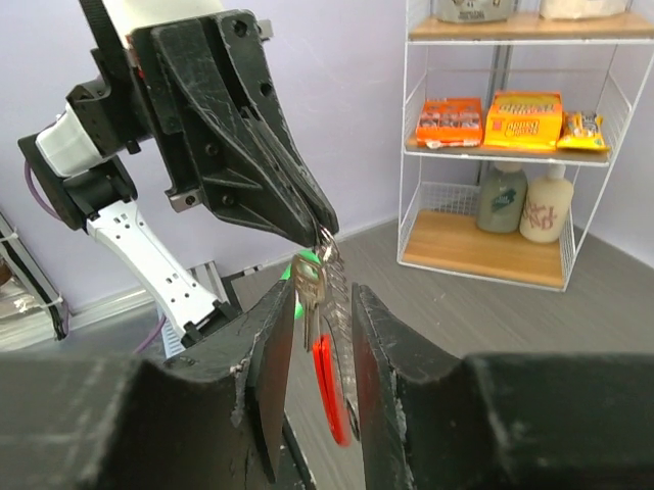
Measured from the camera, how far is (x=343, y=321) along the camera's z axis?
187 mm

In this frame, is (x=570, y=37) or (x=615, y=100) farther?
(x=615, y=100)

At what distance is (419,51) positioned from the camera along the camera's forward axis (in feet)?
2.574

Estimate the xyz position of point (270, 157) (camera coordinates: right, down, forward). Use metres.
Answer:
(-0.027, -0.041, 0.189)

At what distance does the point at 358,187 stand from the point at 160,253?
0.511 metres

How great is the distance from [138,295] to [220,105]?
69.7 centimetres

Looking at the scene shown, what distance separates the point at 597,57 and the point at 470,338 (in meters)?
0.529

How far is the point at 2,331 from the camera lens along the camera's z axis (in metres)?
0.749

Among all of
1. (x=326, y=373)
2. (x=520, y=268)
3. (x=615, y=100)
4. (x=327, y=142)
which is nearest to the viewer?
(x=326, y=373)

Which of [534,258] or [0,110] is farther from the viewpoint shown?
[534,258]

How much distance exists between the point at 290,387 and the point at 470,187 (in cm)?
59.2

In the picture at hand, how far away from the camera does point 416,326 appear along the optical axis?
66.9 centimetres

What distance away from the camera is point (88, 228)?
50.7 centimetres

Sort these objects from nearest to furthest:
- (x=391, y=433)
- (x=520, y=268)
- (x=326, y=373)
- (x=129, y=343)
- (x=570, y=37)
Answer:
(x=391, y=433), (x=326, y=373), (x=570, y=37), (x=129, y=343), (x=520, y=268)

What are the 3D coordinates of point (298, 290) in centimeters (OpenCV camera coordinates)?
(-1.4, 2.2, 19.3)

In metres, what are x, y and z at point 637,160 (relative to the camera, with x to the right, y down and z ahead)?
(0.548, -0.149, 0.702)

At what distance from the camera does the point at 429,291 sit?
73.0 cm

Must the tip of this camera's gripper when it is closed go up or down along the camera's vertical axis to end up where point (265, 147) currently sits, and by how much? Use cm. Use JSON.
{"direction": "up", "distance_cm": 6.4}

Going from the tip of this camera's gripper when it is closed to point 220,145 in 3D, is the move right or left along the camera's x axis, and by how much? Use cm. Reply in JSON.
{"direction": "left", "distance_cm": 5.6}

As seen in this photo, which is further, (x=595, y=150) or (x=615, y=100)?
(x=615, y=100)

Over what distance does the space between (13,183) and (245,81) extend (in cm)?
61.7

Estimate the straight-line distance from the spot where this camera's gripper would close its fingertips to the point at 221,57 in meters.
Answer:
0.132

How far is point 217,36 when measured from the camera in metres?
0.197

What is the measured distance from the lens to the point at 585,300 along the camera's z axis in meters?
0.677

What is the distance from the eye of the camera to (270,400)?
9.2 cm

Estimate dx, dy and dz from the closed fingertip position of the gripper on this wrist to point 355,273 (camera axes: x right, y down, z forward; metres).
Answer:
(0.055, 0.038, 0.638)

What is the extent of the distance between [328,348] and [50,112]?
630 millimetres
